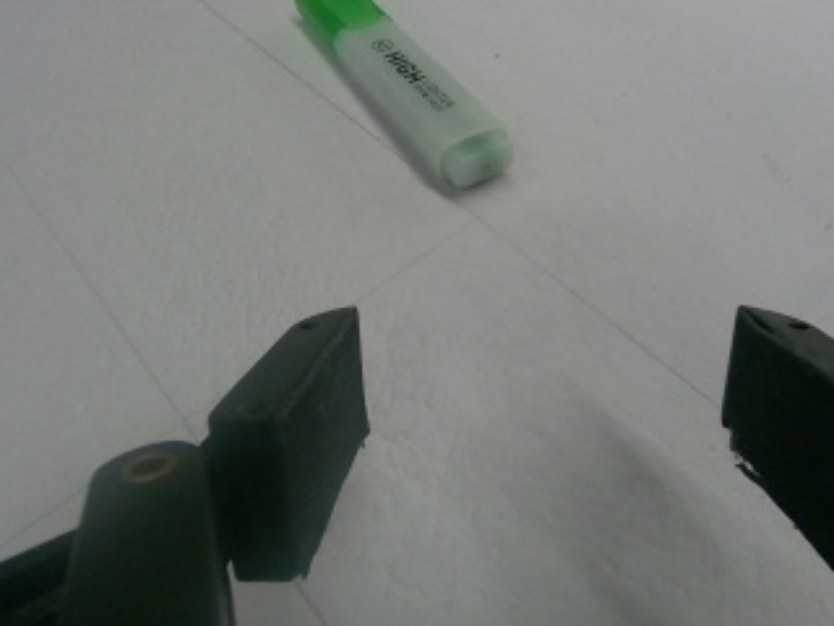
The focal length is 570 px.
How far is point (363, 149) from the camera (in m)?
0.18
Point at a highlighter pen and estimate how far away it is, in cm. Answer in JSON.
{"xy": [439, 121], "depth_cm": 17.0}
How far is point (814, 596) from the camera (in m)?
0.12
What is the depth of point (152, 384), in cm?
13.8
